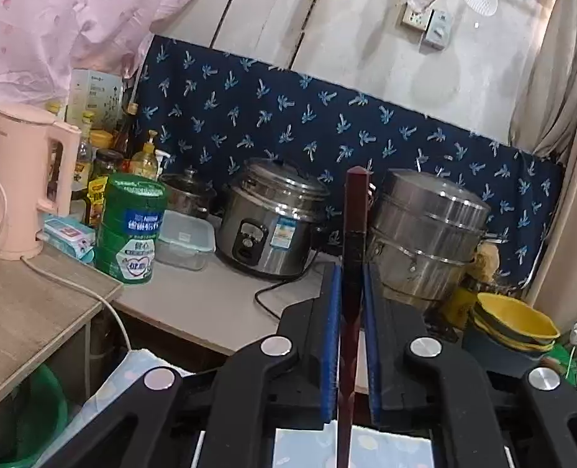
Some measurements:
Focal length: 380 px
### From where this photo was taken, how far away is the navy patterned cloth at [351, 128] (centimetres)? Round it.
108 centimetres.

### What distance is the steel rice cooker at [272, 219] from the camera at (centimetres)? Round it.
88 centimetres.

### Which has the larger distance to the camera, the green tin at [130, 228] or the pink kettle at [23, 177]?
The green tin.

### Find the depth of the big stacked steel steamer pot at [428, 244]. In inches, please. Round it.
31 inches.

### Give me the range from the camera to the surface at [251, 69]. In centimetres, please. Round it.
107 centimetres.

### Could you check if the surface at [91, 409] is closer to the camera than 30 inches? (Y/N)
Y.

